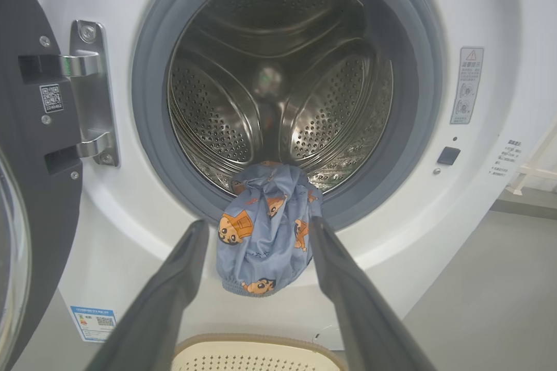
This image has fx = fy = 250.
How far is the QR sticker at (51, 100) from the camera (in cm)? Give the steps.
Real size ≈ 2.0 cm
Edge pixels: (48, 84), (54, 111)
Size in pixels = sqrt((54 - 48)^2 + (111 - 84)^2) = 28 px
Distance from the camera = focal length * real size / size in pixels = 250 * 2.0 / 28 = 17.9 cm
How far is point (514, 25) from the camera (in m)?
0.213
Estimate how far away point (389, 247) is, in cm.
35.4
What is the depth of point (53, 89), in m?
0.180
